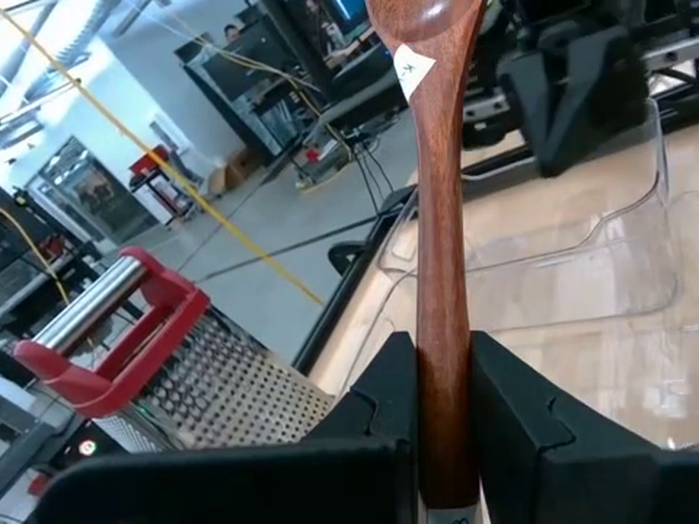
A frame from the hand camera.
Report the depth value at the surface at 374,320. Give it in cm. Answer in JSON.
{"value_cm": 59.5}
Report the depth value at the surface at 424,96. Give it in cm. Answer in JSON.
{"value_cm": 11.5}
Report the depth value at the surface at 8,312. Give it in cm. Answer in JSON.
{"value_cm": 266.3}
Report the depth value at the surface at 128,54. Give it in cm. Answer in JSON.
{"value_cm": 511.4}
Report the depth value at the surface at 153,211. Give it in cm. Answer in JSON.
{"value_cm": 562.7}
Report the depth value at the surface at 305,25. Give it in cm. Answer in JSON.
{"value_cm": 111.2}
